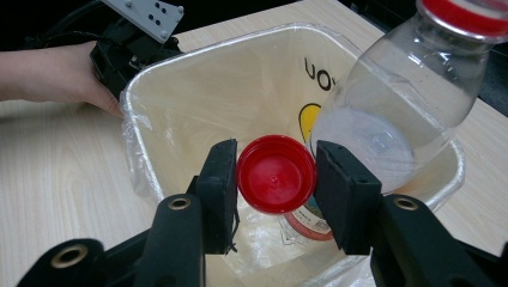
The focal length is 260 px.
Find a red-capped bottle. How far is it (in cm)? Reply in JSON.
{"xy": [388, 103], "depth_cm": 10.9}
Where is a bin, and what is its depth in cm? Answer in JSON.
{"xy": [143, 113], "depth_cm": 15.7}
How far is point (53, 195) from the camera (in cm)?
26.7
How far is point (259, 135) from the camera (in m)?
0.294
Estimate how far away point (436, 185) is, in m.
0.135
